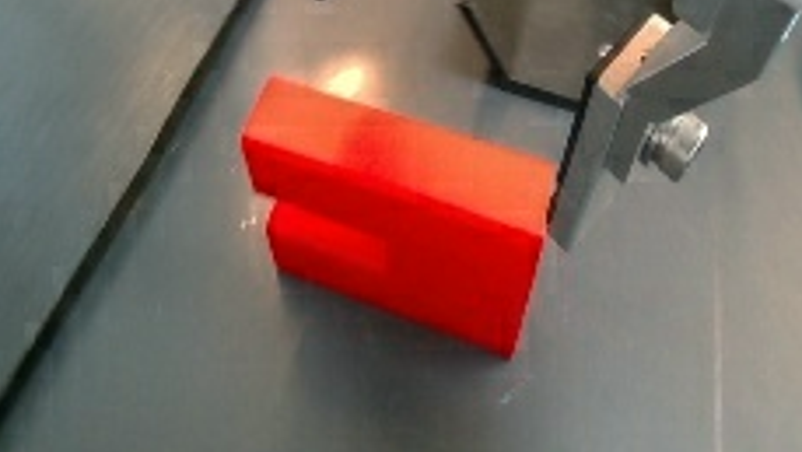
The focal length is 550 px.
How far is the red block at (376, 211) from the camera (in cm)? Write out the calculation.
Actual size ≈ 9.9 cm
Edge pixels: (250, 172), (537, 261)
Size in pixels = √((537 - 250)² + (261 - 172)²) = 300 px
Distance = focal length × actual size / size in pixels = 550 × 9.9 / 300 = 18.1 cm
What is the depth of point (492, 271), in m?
0.18
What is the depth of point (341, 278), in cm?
21.6
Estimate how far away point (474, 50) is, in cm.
29.0
